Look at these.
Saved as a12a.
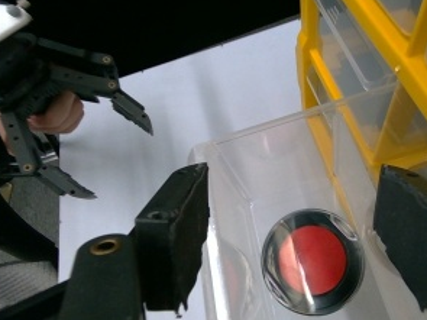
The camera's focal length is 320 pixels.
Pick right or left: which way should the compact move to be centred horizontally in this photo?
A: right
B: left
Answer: B: left
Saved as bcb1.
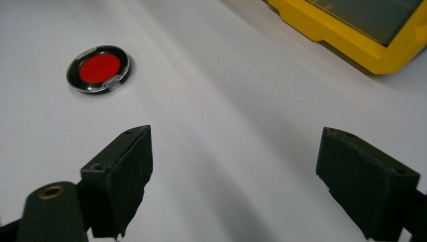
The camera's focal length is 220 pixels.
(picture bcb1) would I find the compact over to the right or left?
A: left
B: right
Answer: A: left
